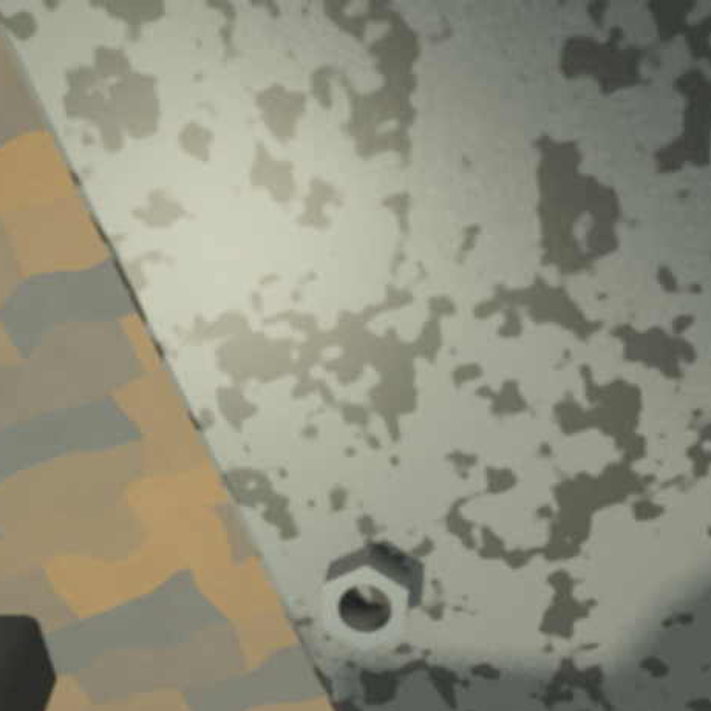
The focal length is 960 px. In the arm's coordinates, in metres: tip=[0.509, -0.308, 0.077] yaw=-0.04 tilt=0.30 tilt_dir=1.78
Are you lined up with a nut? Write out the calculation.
Nut: at (359, 617)
Spot straight below the gripper: (414, 584)
Gap right in the image ≈ -0.009 m
Gap up in the image ≈ -0.004 m
Image right, in the arm's axes = (cos(yaw), sin(yaw)) = (cos(-0.04), sin(-0.04)) = (0.999, -0.040)
Image up, in the arm's axes = (-sin(yaw), cos(yaw)) = (0.040, 0.999)
Move = gap right × image right + gap up × image up = -0.009 × (0.999, -0.040) + (-0.004) × (0.040, 0.999) = (-0.009, -0.004) m
Goal = tip + move = (0.509, -0.308) + (-0.009, -0.004) = (0.500, -0.312) m
Length of the move = √((-0.009)² + (-0.004)²) = 0.010 m
Lined up (within 0.02 m)? 0.010 < 0.02, so yes
